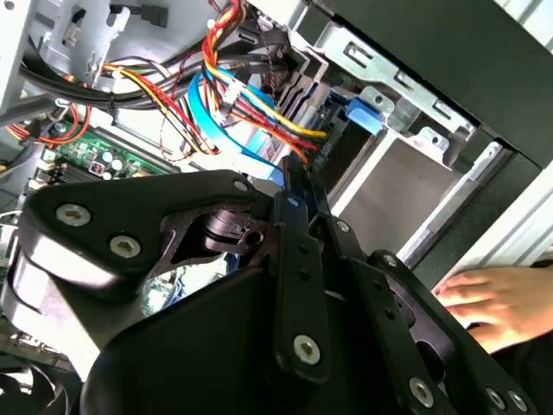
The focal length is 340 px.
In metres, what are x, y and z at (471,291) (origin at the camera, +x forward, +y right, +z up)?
(0.382, 0.221, -0.097)

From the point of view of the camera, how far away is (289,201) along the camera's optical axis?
0.399ft

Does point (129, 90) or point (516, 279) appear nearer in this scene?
point (129, 90)

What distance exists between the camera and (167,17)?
0.267 metres

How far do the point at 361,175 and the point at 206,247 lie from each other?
94mm

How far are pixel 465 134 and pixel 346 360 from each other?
127 mm

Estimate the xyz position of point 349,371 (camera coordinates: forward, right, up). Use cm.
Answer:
(7.5, 1.6, -3.6)

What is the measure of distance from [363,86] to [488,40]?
1.97 inches

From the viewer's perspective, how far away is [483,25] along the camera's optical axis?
0.130m

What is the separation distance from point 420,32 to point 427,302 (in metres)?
0.099

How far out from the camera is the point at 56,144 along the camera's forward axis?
0.285 meters

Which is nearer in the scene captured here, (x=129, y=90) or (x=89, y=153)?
(x=129, y=90)

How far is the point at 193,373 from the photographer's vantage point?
2.36 inches

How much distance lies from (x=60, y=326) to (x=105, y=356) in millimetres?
21

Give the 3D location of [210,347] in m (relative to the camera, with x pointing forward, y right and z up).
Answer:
(0.066, -0.013, -0.027)

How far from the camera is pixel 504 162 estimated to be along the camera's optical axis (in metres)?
0.156

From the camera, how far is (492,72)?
0.452ft

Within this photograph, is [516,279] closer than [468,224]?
No

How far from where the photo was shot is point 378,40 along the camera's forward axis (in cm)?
12.9

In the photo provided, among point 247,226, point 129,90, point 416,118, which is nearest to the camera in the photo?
point 247,226

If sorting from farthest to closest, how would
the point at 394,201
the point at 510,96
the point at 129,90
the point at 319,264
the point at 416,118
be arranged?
the point at 129,90 → the point at 394,201 → the point at 416,118 → the point at 510,96 → the point at 319,264

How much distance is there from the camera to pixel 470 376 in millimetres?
83

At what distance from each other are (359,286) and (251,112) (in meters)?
0.095
